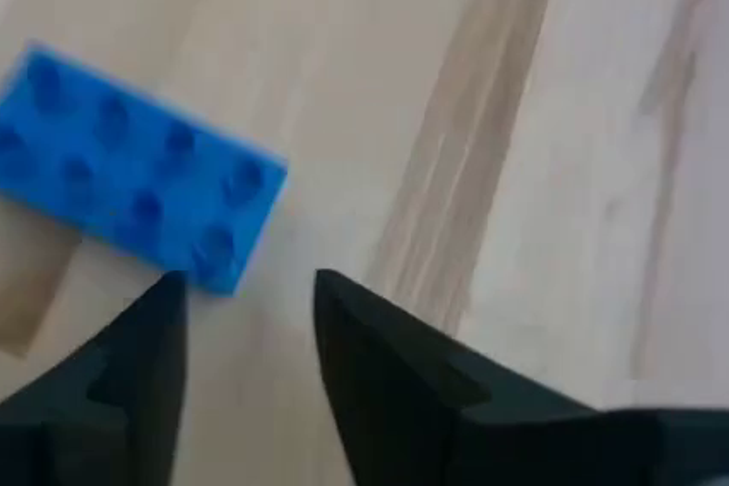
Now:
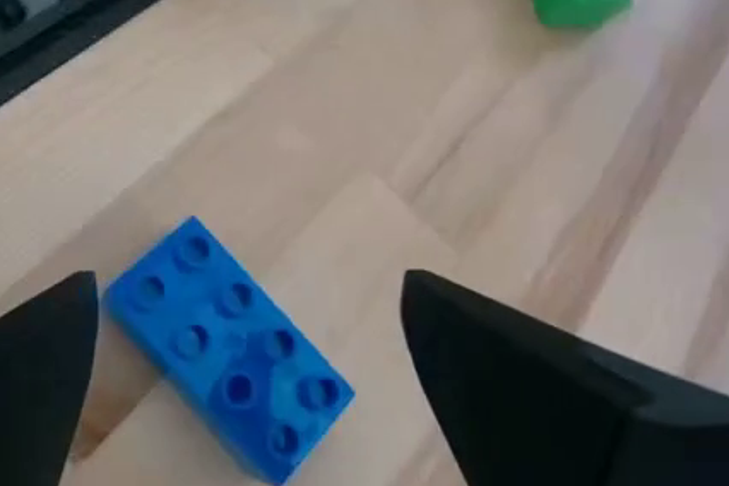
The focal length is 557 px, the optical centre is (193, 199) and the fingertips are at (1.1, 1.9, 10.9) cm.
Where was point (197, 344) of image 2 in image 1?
[90, 184]
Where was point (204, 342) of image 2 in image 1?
[95, 178]
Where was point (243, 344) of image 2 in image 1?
[138, 164]
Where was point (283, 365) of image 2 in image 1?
[191, 169]
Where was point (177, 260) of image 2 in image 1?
[30, 103]
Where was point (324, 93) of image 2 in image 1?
out of view
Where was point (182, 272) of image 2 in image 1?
[42, 114]
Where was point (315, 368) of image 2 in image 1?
[228, 158]
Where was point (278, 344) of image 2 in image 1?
[176, 152]
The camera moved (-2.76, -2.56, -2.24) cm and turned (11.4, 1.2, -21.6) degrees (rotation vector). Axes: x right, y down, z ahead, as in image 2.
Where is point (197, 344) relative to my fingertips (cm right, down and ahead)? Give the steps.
Same point in image 1: (90, 184)
Lens distortion: small
Corrected for the turn = (90, 184) rotated by (-11.4, -1.2, 21.6) degrees = (69, 253)
Disparity in x = 69 - 197 = -128 px
Pixels from centre = 69 - 193 = -124 px
Depth = (focal length * move right - pixels from centre * move ahead) / disparity = (557 * (-2.76) - (-124) * (-2.24)) / (-128) = (-1537.32 - 277.76) / (-128) = -1815.08 / (-128) = 14.2 cm
Right of the camera = (x - centre x) * depth / focal length = (197 - 193) * 14.2 / 557 = 0.1 cm
Down from the camera = (y - centre y) * depth / focal length = (344 - 199) * 14.2 / 557 = 3.7 cm
Offset = (right, down, depth) - fingertips = (0.1, 3.7, 14.2) - (1.1, 1.9, 10.9) = (-1.0, 1.8, 3.3) cm
Would closing now pinch that exact spot? no
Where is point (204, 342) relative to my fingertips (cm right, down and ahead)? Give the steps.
Same point in image 1: (95, 178)
Lens distortion: small
Corrected for the turn = (95, 178) rotated by (-11.4, -1.2, 21.6) degrees = (77, 250)
Disparity in x = 77 - 204 = -127 px
Pixels from centre = 77 - 193 = -116 px
Depth = (focal length * move right - pixels from centre * move ahead) / disparity = (557 * (-2.76) - (-116) * (-2.24)) / (-127) = (-1537.32 - 259.84) / (-127) = -1797.16 / (-127) = 14.2 cm
Right of the camera = (x - centre x) * depth / focal length = (204 - 193) * 14.2 / 557 = 0.3 cm
Down from the camera = (y - centre y) * depth / focal length = (342 - 199) * 14.2 / 557 = 3.6 cm
Offset = (right, down, depth) - fingertips = (0.3, 3.6, 14.2) - (1.1, 1.9, 10.9) = (-0.8, 1.7, 3.3) cm
Would closing now pinch that exact spot? no
